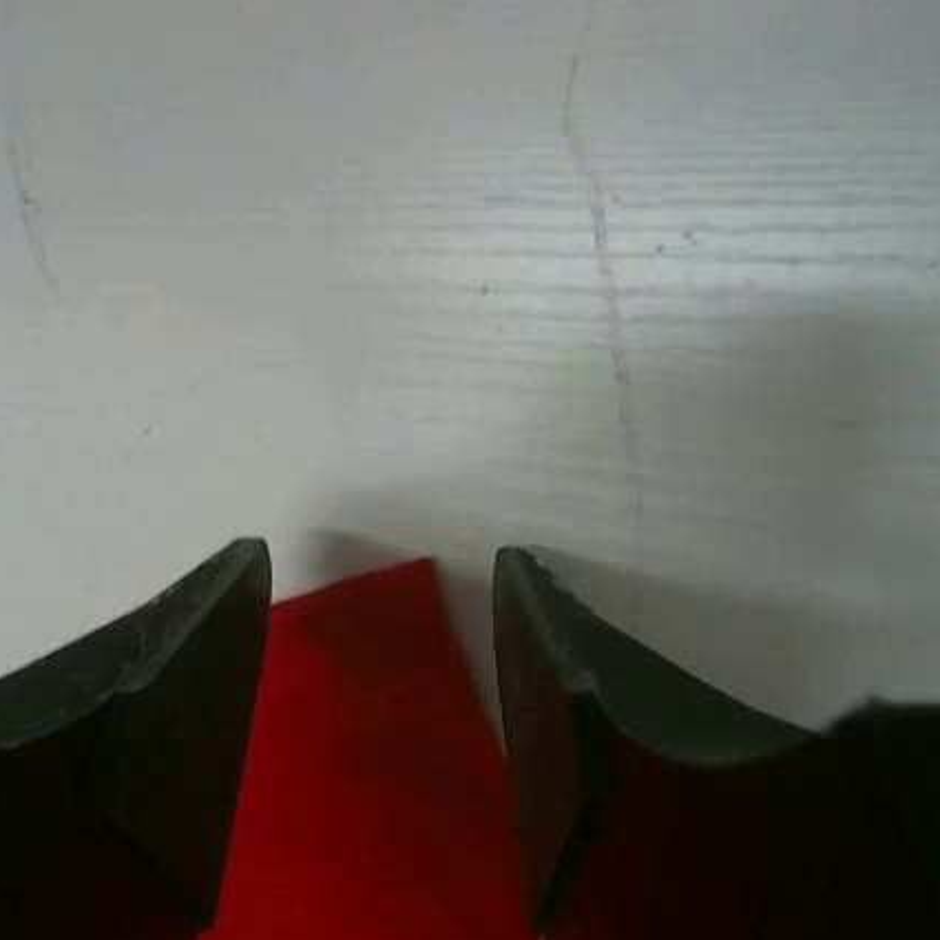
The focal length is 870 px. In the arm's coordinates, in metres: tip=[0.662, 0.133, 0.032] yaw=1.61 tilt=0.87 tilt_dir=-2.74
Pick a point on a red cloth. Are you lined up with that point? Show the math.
Red cloth: pixel (372, 870)
Where the gripper would land if lowered straight down: (394, 557)
Error right in the image ≈ -0.005 m
Error up in the image ≈ -0.063 m
Image right, in the arm's axes = (cos(yaw), sin(yaw)) = (cos(1.61), sin(1.61)) = (-0.039, 0.999)
Image up, in the arm's axes = (-sin(yaw), cos(yaw)) = (-0.999, -0.039)
Move = error right × image right + error up × image up = -0.005 × (-0.039, 0.999) + (-0.063) × (-0.999, -0.039) = (0.063, -0.003) m
Goal = tip + move = (0.662, 0.133) + (0.063, -0.003) = (0.725, 0.130) m
Length of the move = √(0.063² + (-0.003)²) = 0.063 m
Lined up (within 0.02 m)? 0.063 ≥ 0.02, so no
